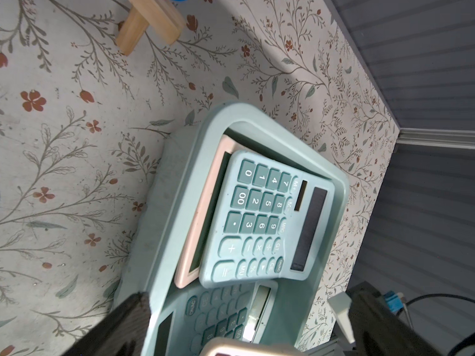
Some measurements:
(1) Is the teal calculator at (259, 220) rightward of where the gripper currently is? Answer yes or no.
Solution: yes
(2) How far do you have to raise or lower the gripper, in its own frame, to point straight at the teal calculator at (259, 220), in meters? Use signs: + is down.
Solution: 0.034
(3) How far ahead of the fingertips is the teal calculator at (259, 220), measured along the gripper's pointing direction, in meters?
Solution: 0.104
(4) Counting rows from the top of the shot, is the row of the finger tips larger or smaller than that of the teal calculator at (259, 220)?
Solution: larger
